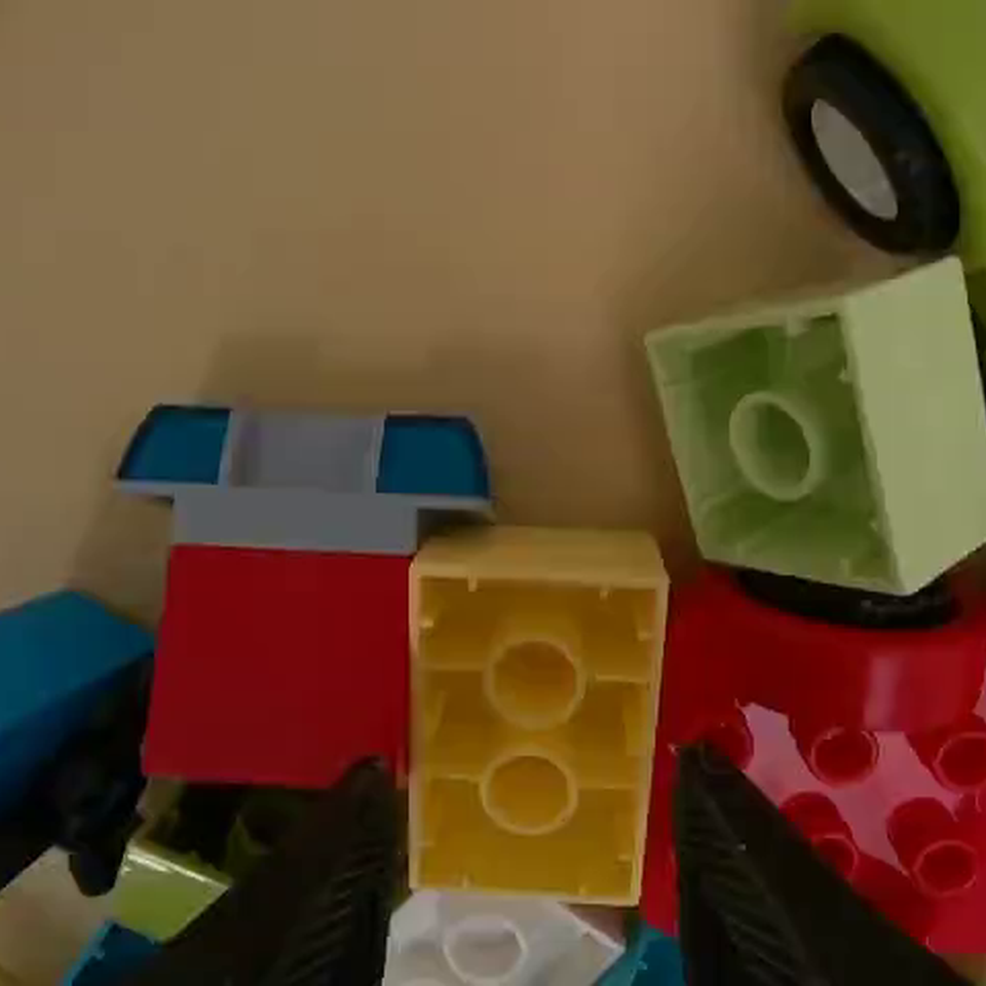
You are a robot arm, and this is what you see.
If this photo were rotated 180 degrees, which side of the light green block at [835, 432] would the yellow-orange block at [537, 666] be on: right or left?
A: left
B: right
B
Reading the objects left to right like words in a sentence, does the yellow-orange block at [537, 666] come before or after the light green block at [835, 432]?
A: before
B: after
A
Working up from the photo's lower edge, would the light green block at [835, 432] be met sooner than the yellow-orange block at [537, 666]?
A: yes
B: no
B
